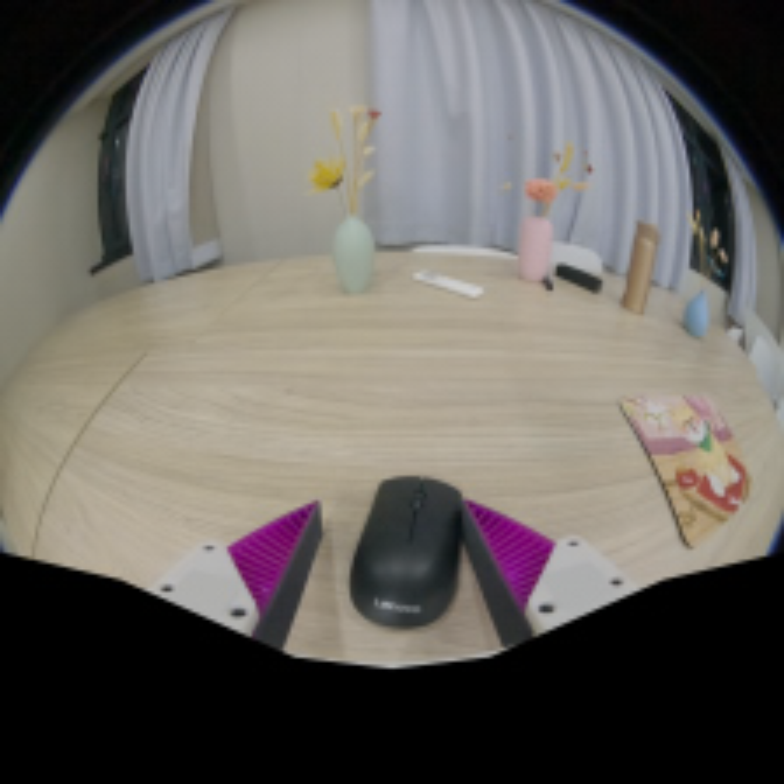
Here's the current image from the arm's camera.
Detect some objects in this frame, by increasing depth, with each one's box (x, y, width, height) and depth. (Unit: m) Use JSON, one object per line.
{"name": "yellow flower", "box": [312, 158, 34, 34], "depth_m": 0.370}
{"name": "pink flower", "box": [525, 178, 31, 25], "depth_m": 0.436}
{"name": "light green vase", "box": [332, 217, 42, 77], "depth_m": 0.449}
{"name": "white remote control", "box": [413, 270, 70, 28], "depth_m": 0.505}
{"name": "pink vase", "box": [518, 217, 35, 67], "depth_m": 0.511}

